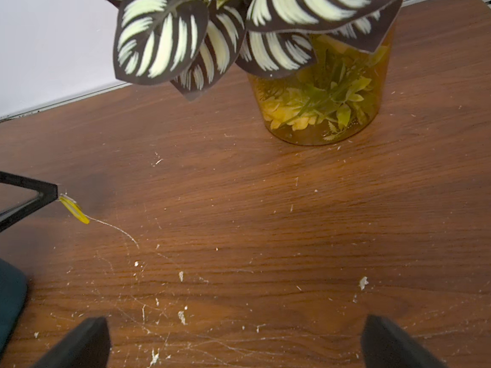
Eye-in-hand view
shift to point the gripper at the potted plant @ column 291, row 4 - 0.8 inches to the right, 3.7 inches up.
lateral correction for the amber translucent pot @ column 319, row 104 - 3.4 inches to the right.
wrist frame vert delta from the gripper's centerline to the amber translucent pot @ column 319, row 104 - 0.7 inches up.
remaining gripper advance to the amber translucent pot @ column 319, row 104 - 8.7 inches.
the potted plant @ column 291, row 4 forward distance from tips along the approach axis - 2.8 inches.
